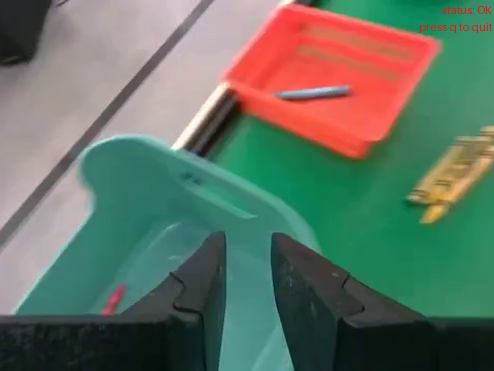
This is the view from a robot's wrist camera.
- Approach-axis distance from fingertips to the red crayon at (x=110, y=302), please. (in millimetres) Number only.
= 148
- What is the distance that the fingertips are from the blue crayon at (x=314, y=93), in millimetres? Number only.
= 271
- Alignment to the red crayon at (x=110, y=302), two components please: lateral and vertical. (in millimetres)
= left: 108, then down: 142
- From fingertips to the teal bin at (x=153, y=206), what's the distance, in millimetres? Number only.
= 193
